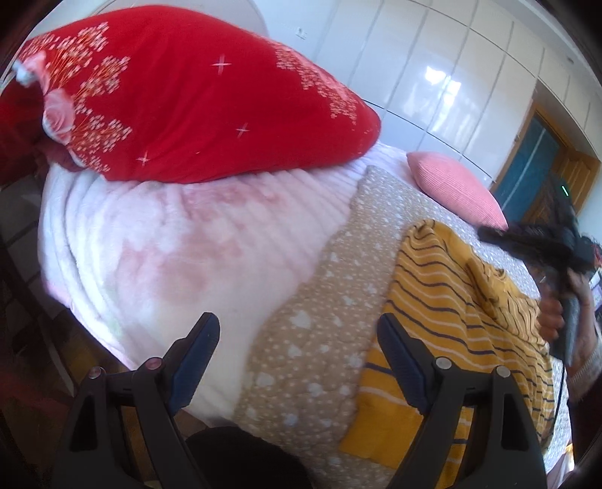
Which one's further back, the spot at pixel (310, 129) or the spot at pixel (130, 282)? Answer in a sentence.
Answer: Comparing how far the spot at pixel (310, 129) and the spot at pixel (130, 282) are from the camera, the farther is the spot at pixel (310, 129).
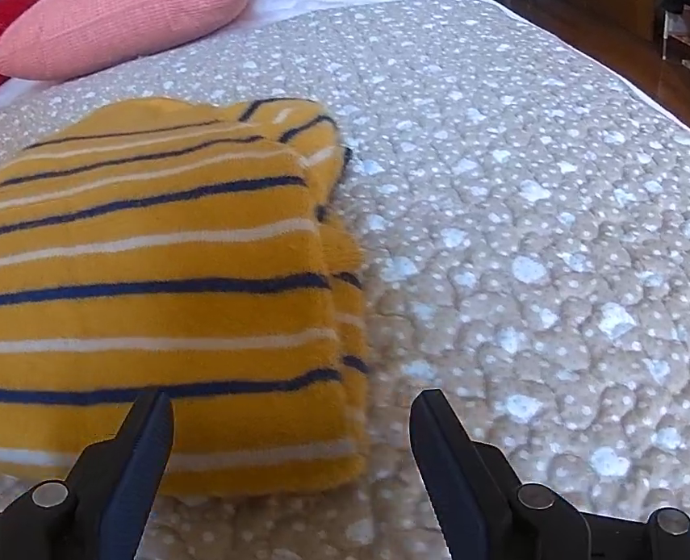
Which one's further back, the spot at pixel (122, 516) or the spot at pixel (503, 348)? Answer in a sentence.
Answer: Comparing how far the spot at pixel (122, 516) and the spot at pixel (503, 348) are from the camera, the farther is the spot at pixel (503, 348).
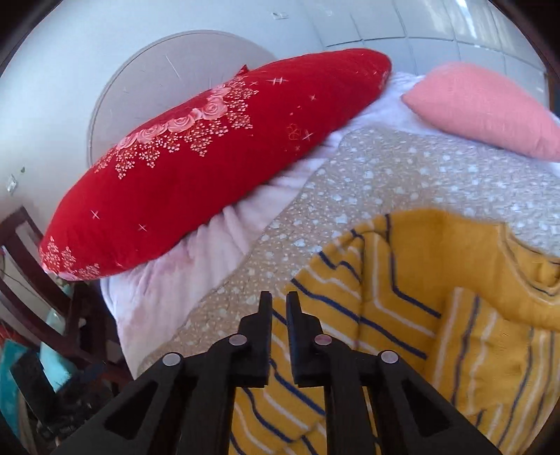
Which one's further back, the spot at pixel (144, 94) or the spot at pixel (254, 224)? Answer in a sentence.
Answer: Comparing how far the spot at pixel (144, 94) and the spot at pixel (254, 224) are from the camera, the farther is the spot at pixel (144, 94).
